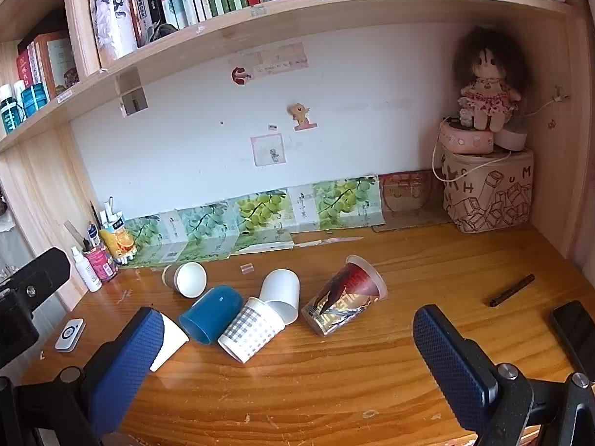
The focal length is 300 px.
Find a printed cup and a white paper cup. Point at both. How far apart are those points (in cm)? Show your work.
Printed cup: at (357, 287), depth ≈ 41.8 cm
White paper cup: at (256, 322), depth ≈ 41.0 cm
Difference across the image ≈ 15.1 cm
Depth difference = 41.8 - 41.0 = 0.8 cm
Distance = √(difference across the image² + depth difference²) = √(15.1² + 0.8²) = 15.1 cm
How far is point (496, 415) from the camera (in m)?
0.049
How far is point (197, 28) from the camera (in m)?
0.292
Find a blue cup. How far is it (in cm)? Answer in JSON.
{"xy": [216, 308], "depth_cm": 46.5}
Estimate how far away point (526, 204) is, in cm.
50.8
